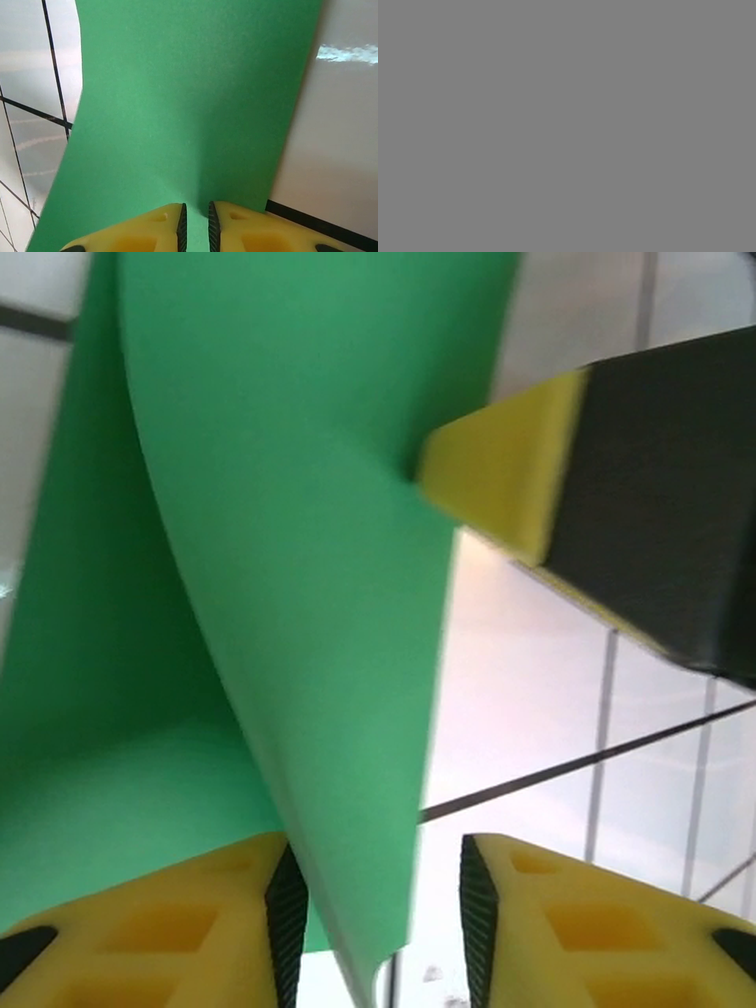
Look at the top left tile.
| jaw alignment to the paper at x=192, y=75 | left 0 cm and up 4 cm |
